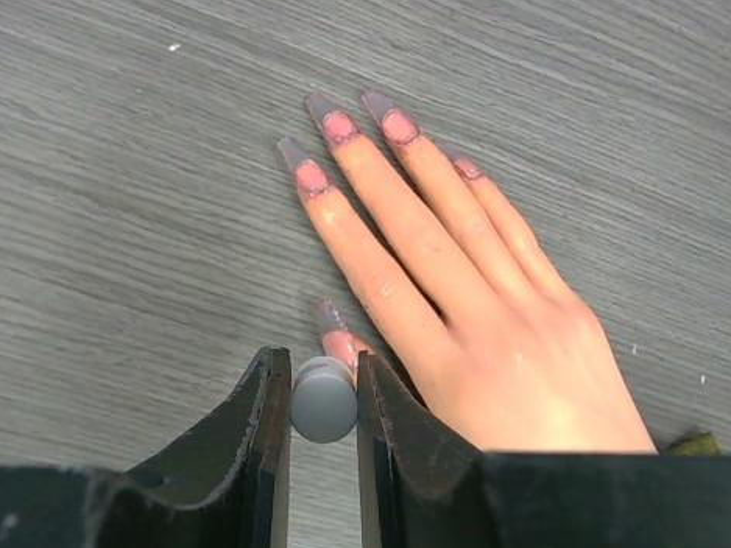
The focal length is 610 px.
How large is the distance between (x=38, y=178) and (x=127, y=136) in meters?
0.03

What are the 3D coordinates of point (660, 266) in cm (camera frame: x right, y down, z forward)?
(11.6, -0.3, 24.7)

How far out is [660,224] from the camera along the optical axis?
0.25 metres

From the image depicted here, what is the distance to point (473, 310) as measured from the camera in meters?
0.20

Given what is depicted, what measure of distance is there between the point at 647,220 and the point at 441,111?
0.09 m

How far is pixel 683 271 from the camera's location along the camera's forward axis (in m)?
0.25

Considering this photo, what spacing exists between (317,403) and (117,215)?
10.8cm

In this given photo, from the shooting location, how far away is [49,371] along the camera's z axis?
193 millimetres

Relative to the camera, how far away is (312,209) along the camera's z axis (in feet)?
0.65

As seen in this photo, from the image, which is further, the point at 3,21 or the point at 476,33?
the point at 476,33

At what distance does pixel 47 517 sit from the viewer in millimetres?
32

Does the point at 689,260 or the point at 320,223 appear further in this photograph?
the point at 689,260

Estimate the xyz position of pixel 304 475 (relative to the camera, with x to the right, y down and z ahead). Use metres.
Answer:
(-0.022, 0.071, 0.213)

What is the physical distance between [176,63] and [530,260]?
13.7cm

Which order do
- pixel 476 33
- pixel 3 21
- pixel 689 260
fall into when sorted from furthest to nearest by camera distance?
pixel 689 260, pixel 476 33, pixel 3 21

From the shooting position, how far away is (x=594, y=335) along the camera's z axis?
21.1cm

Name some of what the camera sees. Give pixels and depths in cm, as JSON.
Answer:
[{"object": "cap", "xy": [323, 400], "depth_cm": 13.2}, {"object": "bench", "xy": [24, 154], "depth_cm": 19.1}]

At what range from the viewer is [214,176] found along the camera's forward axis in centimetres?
20.5
